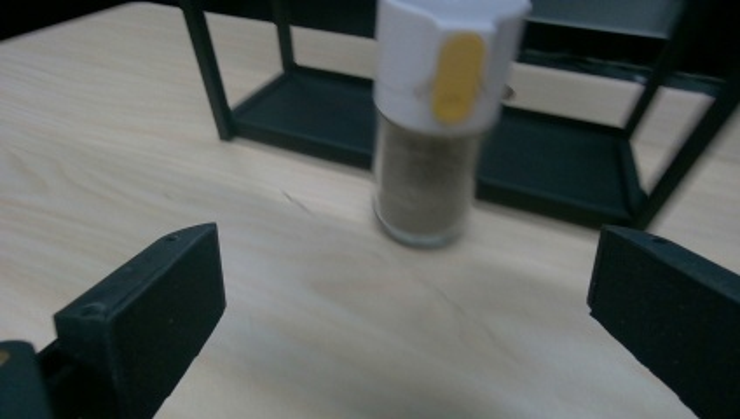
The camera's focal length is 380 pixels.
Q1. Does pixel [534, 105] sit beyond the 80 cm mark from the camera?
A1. nope

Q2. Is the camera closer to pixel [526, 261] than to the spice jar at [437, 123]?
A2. nope

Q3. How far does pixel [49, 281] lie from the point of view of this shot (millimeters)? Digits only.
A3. 184

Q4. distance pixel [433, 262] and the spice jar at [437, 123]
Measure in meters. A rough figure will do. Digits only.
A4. 0.08

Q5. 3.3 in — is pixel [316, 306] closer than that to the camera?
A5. nope

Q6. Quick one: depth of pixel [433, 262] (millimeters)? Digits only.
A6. 195

